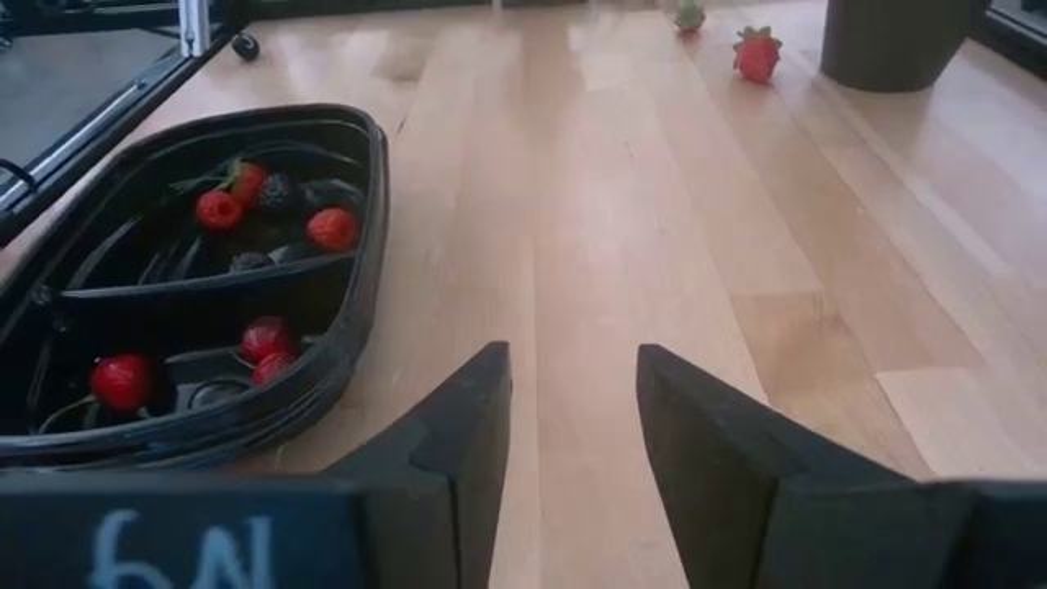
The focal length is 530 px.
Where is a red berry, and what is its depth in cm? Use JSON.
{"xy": [121, 378], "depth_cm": 21.1}
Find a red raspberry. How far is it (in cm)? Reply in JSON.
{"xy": [220, 211], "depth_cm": 30.6}
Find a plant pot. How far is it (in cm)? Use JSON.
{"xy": [892, 38], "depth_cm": 36.4}
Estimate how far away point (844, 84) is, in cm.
40.2
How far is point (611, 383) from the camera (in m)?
0.223
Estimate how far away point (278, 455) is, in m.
0.207
